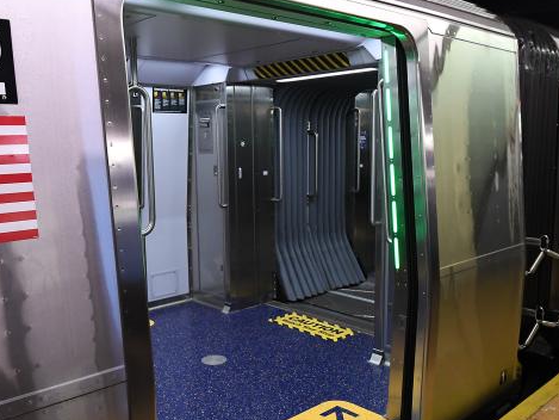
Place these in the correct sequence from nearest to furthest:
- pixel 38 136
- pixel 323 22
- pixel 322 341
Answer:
pixel 38 136 < pixel 323 22 < pixel 322 341

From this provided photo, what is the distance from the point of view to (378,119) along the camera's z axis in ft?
16.4

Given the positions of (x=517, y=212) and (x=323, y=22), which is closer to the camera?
(x=323, y=22)

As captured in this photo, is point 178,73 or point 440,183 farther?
point 178,73

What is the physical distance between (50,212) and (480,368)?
280 centimetres

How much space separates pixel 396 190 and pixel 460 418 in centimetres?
139

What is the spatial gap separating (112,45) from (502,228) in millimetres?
2677

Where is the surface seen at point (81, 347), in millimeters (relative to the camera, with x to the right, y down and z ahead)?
(-569, 395, 1668)

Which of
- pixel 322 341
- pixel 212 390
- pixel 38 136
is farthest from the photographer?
pixel 322 341

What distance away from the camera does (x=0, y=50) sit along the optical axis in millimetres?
1513

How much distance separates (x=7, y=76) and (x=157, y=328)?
4228 millimetres

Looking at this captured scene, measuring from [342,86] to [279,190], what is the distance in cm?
135

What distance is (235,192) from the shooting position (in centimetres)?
601

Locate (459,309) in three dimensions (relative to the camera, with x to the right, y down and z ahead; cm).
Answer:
(98, 54, 324)

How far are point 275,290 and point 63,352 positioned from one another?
15.7 ft

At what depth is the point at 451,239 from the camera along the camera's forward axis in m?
3.16

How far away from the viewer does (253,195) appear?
609 centimetres

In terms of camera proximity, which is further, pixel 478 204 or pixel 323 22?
pixel 478 204

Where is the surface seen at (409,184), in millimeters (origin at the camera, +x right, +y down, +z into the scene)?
(662, -130, 3055)

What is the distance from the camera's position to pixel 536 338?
467cm

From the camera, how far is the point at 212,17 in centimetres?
323

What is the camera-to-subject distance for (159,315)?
5865 millimetres

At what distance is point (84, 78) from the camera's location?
166 centimetres
